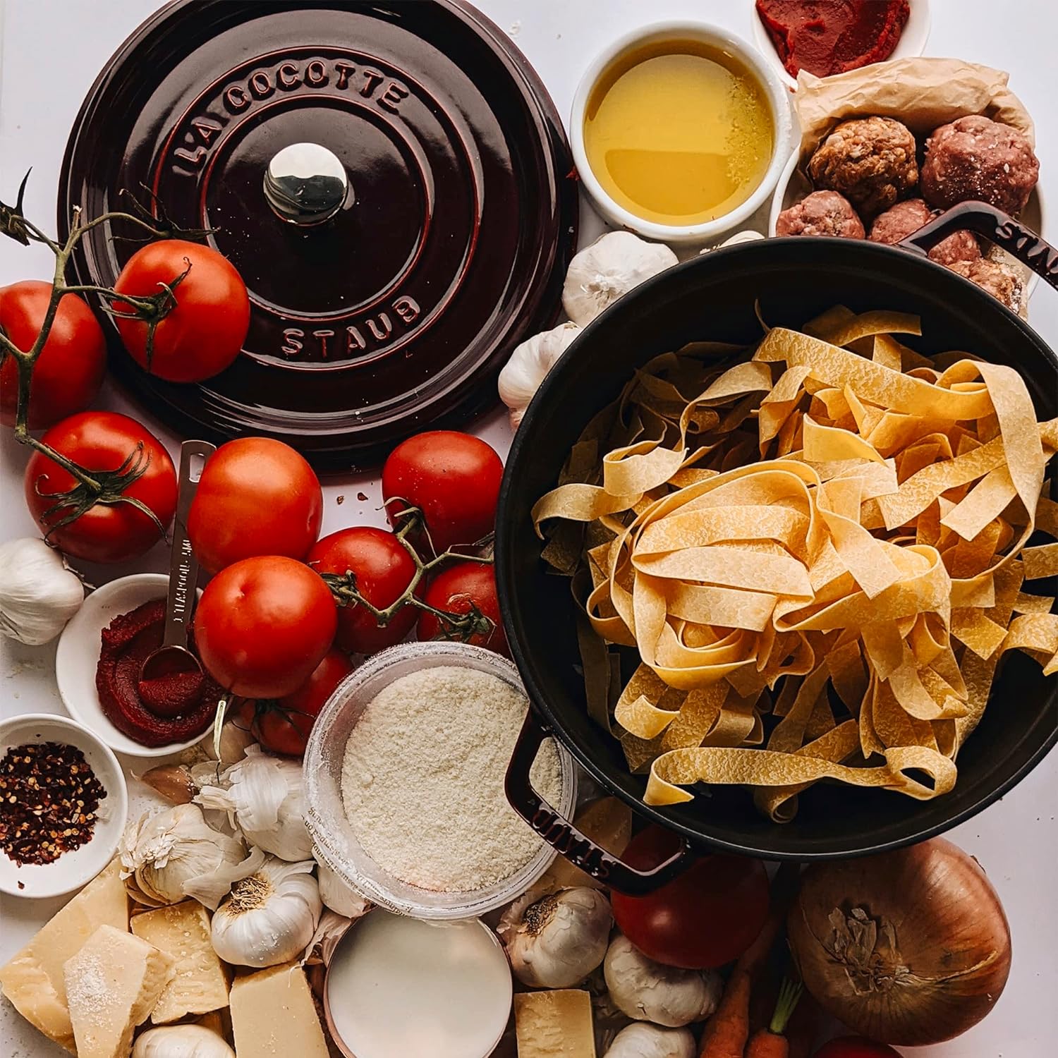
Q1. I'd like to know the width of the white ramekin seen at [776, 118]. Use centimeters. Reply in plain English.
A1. Around 10 centimeters across.

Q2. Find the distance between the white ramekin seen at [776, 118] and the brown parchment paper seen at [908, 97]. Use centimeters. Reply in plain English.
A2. It comes to 6 centimeters.

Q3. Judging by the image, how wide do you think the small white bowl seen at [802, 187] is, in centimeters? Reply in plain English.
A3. I'd put it at 12 centimeters.

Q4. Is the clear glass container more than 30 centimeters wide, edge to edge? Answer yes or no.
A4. No

